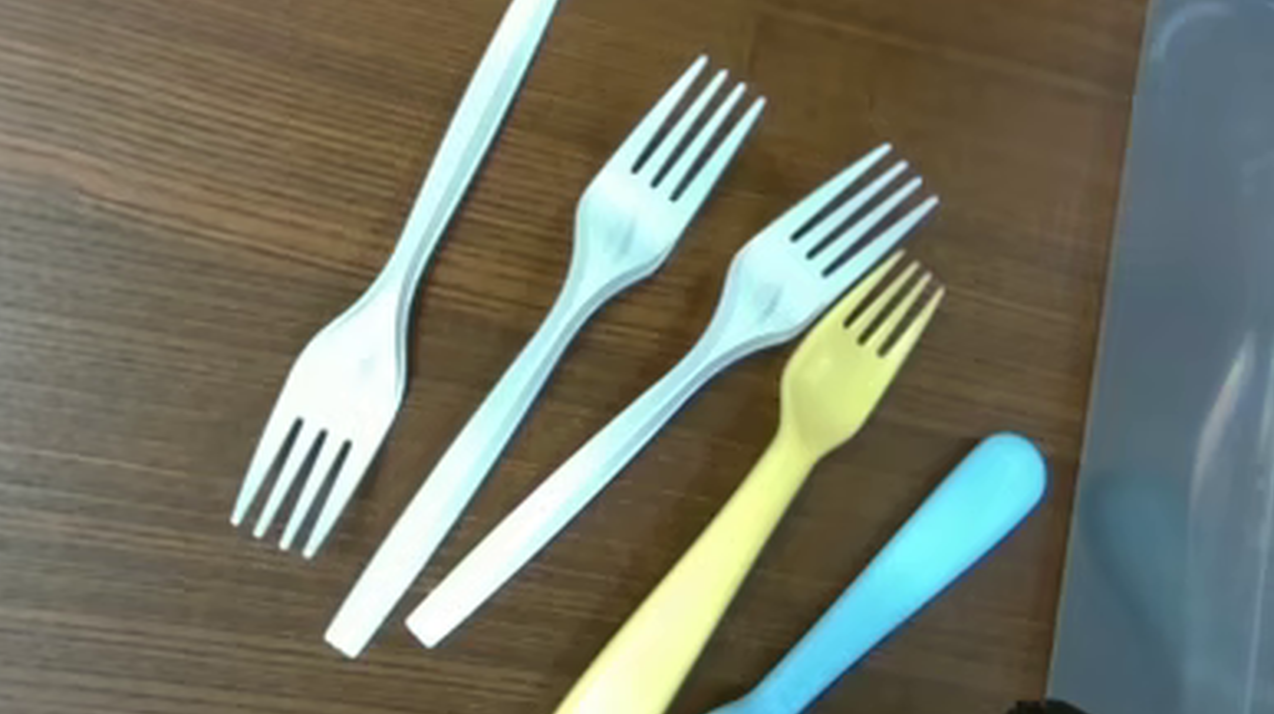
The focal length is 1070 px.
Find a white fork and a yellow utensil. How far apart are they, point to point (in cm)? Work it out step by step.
White fork: pixel (643, 195), depth ≈ 27.5 cm
Yellow utensil: pixel (841, 370), depth ≈ 27.6 cm
Gap in the image plane ≈ 6.8 cm
Depth gap = 27.6 - 27.5 = 0.1 cm
Total distance = sqrt(gap in the image plane^2 + depth gap^2) = sqrt(6.8^2 + 0.1^2) = 6.8 cm
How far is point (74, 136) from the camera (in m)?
0.255
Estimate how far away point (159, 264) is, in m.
0.254
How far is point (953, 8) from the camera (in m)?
0.303
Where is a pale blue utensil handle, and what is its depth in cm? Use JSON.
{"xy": [985, 498], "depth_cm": 27.6}
